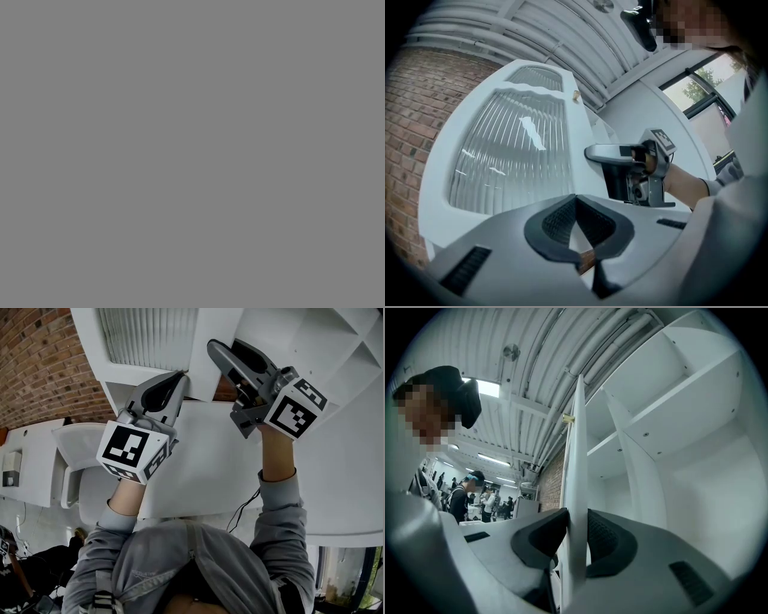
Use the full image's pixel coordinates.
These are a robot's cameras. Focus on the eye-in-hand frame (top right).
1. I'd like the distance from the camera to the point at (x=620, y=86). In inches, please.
49.6 inches.
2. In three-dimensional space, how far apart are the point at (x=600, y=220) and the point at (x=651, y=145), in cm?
Just about 14.7 centimetres.
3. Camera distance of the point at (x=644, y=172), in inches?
It's 5.6 inches away.
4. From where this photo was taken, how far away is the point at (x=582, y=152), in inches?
Depth: 6.2 inches.
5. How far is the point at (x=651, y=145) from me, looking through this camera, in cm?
Roughly 13.1 centimetres.
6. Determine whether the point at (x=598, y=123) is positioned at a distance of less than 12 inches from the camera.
No.
